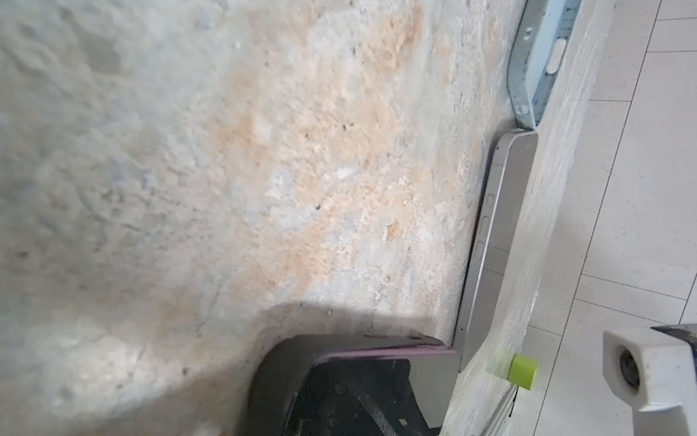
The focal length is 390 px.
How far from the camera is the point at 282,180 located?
9.3 centimetres

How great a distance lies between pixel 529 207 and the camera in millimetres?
388

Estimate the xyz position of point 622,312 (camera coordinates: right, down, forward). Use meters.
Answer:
(0.398, 0.134, 0.627)

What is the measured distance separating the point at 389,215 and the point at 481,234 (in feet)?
0.377

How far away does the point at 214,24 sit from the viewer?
70 mm

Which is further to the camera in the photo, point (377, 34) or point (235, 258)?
point (377, 34)

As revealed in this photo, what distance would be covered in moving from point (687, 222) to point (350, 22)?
0.667m

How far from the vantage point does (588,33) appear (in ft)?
1.422

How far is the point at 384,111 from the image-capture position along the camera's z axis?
12.7 centimetres

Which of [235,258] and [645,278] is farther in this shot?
[645,278]

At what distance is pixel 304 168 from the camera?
99mm

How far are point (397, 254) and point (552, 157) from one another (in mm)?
348

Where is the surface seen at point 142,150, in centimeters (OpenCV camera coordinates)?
(-3.4, -1.0, 6.2)

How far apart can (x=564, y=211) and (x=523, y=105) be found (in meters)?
0.473

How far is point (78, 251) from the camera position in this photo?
0.056 meters

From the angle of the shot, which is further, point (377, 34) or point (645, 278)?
point (645, 278)

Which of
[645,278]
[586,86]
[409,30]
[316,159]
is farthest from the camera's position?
[645,278]

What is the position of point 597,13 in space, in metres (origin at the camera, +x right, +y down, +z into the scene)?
(0.250, -0.193, 0.458)

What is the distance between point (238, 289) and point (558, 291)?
0.683m

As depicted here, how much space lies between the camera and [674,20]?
23.57 inches

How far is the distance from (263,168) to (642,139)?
682mm

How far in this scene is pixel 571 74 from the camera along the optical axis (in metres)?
0.408

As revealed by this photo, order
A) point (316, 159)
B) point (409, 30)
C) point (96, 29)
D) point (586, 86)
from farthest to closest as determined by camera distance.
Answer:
point (586, 86), point (409, 30), point (316, 159), point (96, 29)
